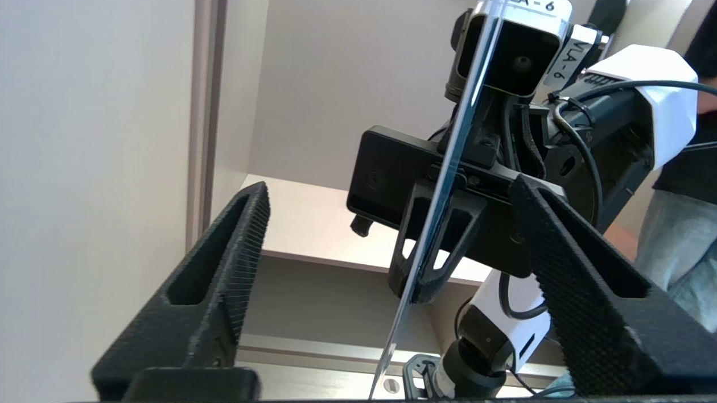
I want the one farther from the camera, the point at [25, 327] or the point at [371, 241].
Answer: point at [371, 241]
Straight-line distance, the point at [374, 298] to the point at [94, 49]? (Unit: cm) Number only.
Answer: 104.5
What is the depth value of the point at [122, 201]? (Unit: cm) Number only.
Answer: 48.4
